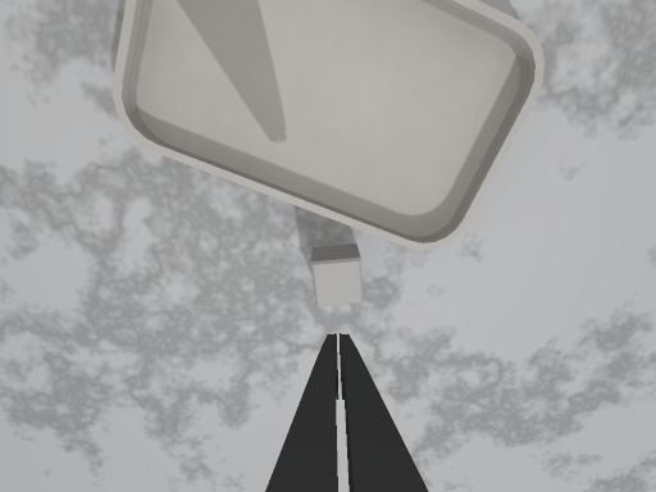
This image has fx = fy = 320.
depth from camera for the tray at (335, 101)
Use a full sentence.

The distance from the camera to the tray at (335, 101) is 151 mm.

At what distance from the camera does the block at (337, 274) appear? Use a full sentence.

The z-distance from the camera to the block at (337, 274) is 156 mm.

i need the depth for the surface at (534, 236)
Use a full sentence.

From the viewpoint of this photo, the surface at (534, 236) is 177 mm away.

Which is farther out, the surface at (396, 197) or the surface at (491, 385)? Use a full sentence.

Seen from the camera, of the surface at (396, 197) and the surface at (491, 385) the further one is the surface at (491, 385).

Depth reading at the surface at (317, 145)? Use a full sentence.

In this image, the depth of the surface at (317, 145) is roughly 157 mm.

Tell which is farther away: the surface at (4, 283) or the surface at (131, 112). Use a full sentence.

Depth comparison of the surface at (4, 283) and the surface at (131, 112): the farther is the surface at (4, 283).

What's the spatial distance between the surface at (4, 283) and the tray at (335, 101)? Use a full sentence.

Taking depth into account, the surface at (4, 283) and the tray at (335, 101) are 206 mm apart.

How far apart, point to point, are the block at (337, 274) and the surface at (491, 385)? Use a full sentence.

As the crow flies, the block at (337, 274) to the surface at (491, 385) is 135 mm.

